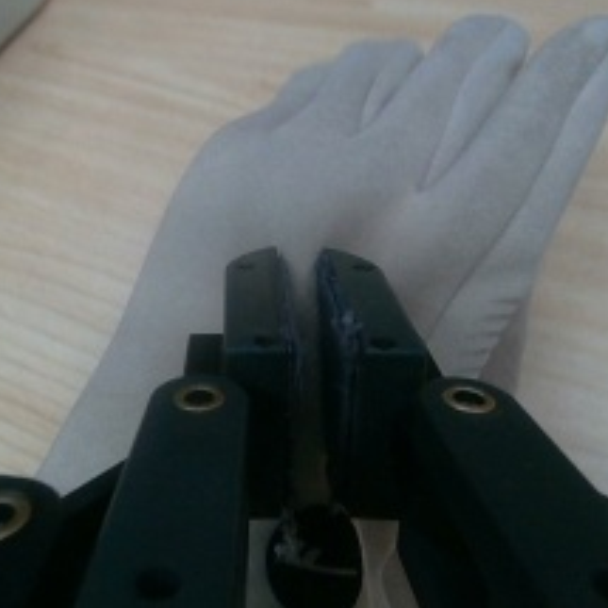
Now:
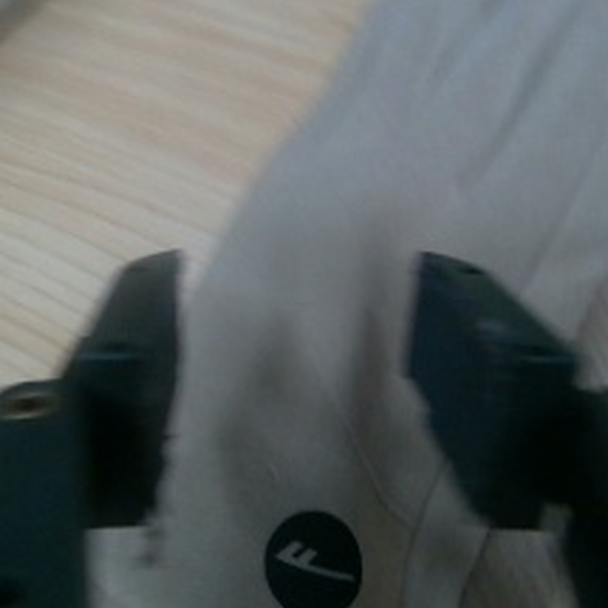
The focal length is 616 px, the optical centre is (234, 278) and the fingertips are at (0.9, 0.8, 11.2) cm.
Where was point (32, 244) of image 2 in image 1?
[3, 317]
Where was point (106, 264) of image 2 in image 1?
[78, 332]
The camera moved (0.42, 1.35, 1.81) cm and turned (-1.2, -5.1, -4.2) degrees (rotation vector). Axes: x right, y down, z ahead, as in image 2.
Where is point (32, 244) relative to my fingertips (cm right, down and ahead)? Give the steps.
Match in image 1: (3, 317)
Lens distortion: small
With the camera's turn undone = (3, 317) rotated by (1.2, 5.1, 4.2) degrees = (62, 289)
Shift in y = 289 - 244 = 45 px
Pixels from centre = 289 - 278 = 11 px
Depth = (focal length * move down - pixels from centre * move ahead) / shift = (616 * 1.35 - 11 * 1.81) / 45 = (831.6 - 19.91) / 45 = 811.69 / 45 = 18.0 cm
Right of the camera = (x - centre x) * depth / focal length = (32 - 234) * 18.0 / 616 = -5.9 cm
Down from the camera = (y - centre y) * depth / focal length = (244 - 278) * 18.0 / 616 = -1.0 cm
From the fingertips = (right, down, depth) - fingertips = (-5.9, -1.0, 18.0) - (0.9, 0.8, 11.2) = (-6.8, -1.8, 6.8) cm
Is that point where the fingertips would close? no
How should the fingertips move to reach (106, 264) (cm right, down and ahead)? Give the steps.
Match in image 1: (78, 332)
Lens distortion: small
With the camera's turn undone = (78, 332) rotated by (1.2, 5.1, 4.2) degrees = (132, 309)
Shift in y = 309 - 264 = 45 px
Pixels from centre = 309 - 278 = 31 px
Depth = (focal length * move down - pixels from centre * move ahead) / shift = (616 * 1.35 - 31 * 1.81) / 45 = (831.6 - 56.11) / 45 = 775.49 / 45 = 17.2 cm
Right of the camera = (x - centre x) * depth / focal length = (106 - 234) * 17.2 / 616 = -3.6 cm
Down from the camera = (y - centre y) * depth / focal length = (264 - 278) * 17.2 / 616 = -0.4 cm
From the fingertips = (right, down, depth) - fingertips = (-3.6, -0.4, 17.2) - (0.9, 0.8, 11.2) = (-4.5, -1.2, 6.0) cm
Is that point where the fingertips would close? no
